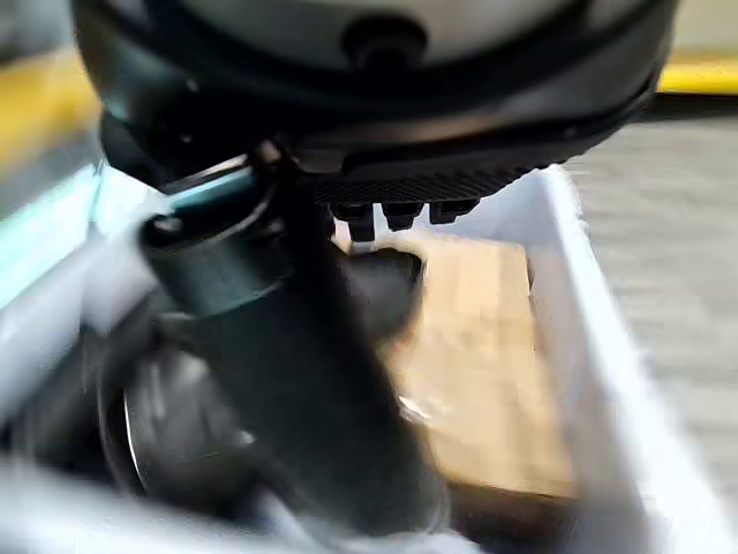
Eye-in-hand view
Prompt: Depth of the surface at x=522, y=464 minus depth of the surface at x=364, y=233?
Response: 4.2 in

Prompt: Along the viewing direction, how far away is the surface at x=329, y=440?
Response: 3.1 in

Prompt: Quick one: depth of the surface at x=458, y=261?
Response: 16.2 in

